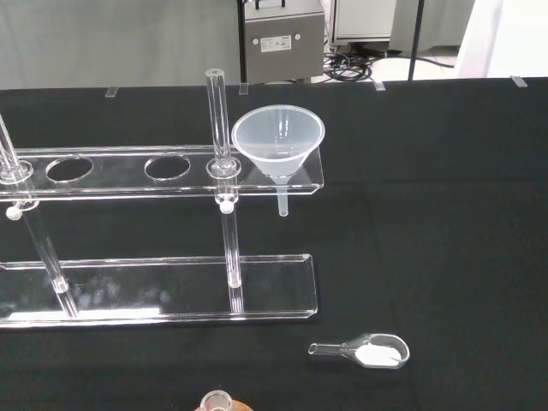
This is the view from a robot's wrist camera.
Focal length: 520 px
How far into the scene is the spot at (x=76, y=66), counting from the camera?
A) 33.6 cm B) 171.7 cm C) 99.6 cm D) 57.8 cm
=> B
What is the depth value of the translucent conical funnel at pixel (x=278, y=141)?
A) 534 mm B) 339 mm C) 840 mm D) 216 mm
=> A
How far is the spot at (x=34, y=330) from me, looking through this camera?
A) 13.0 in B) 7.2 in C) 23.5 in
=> C
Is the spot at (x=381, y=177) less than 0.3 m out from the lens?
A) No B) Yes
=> A
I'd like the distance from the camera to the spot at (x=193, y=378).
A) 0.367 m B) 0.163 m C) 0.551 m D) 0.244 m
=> C
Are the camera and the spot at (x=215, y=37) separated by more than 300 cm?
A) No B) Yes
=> A
